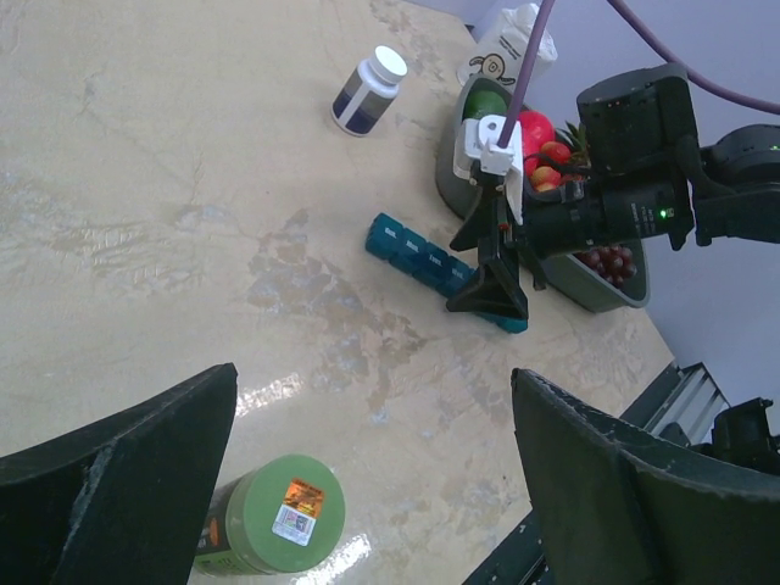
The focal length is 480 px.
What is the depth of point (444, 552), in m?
0.36
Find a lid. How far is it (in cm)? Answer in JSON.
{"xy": [385, 61], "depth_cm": 47.1}
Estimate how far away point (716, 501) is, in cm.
5.4
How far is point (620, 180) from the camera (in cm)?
35.1
